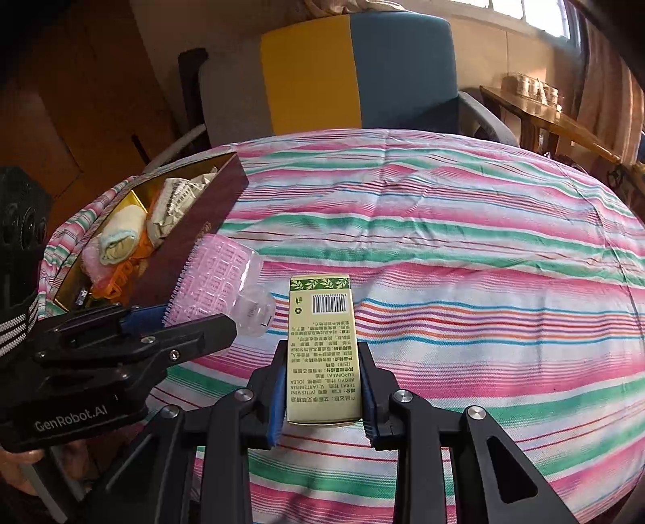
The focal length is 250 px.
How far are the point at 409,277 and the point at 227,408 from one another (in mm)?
165

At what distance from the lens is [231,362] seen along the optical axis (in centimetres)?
17.0

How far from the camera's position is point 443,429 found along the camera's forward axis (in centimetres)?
6.2

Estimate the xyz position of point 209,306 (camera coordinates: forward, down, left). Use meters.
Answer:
(0.123, 0.012, 0.060)

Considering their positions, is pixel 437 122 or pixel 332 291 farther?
pixel 437 122

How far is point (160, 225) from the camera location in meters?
0.208

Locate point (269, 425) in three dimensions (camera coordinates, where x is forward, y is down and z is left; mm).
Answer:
(68, 45, 17)

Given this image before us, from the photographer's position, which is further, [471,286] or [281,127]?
[281,127]

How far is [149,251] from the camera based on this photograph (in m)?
0.221

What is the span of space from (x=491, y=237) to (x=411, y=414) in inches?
8.52

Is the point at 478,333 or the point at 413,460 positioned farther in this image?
the point at 478,333

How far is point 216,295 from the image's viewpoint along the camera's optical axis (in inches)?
4.95

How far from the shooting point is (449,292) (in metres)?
0.176

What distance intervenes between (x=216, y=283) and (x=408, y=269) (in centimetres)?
14.7

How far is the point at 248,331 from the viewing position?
13.7cm

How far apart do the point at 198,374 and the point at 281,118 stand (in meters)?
1.026

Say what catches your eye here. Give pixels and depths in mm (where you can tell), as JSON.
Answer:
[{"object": "green box", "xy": [321, 347], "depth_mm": 101}, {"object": "striped cloth", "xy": [464, 250], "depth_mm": 200}, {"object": "gold-lined container", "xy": [194, 238]}]

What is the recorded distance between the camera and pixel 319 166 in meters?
0.328
